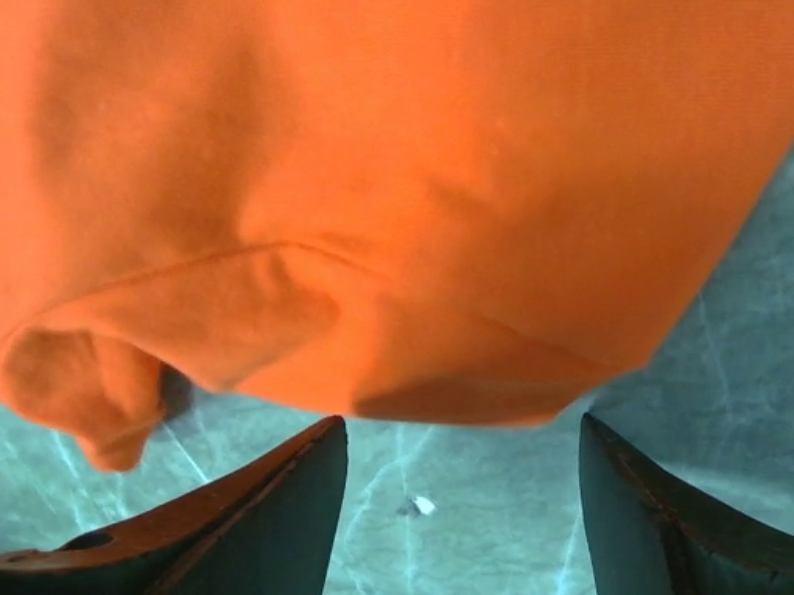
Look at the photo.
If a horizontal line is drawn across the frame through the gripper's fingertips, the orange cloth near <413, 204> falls above it.
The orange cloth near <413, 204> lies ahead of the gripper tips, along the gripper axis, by 20 mm.
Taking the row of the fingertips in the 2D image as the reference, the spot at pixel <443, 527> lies below it.
